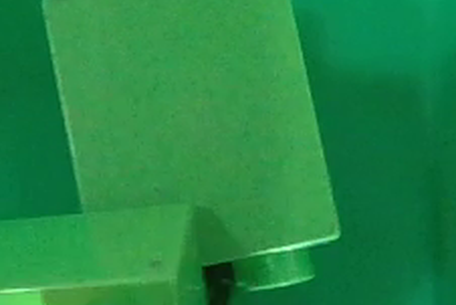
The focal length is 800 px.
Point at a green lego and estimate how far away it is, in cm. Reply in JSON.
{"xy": [178, 61], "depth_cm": 10.2}
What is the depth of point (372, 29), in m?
0.158
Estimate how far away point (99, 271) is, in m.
0.081
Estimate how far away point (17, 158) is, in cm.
16.0
